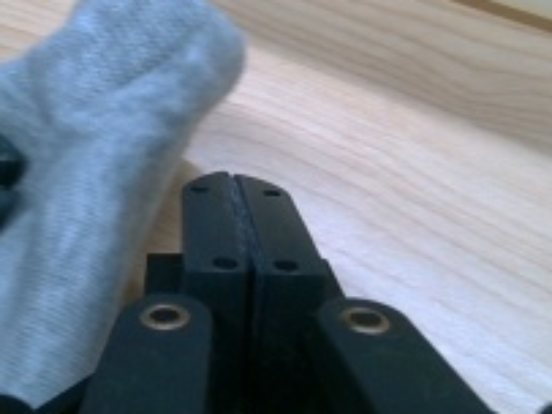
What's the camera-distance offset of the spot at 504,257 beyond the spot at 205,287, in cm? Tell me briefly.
The gap is 6.1 cm.
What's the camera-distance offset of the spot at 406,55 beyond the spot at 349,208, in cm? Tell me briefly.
The gap is 2.6 cm.
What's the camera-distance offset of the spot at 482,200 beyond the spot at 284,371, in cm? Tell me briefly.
The gap is 6.5 cm.
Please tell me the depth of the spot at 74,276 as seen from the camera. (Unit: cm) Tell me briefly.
That's 8.2 cm.
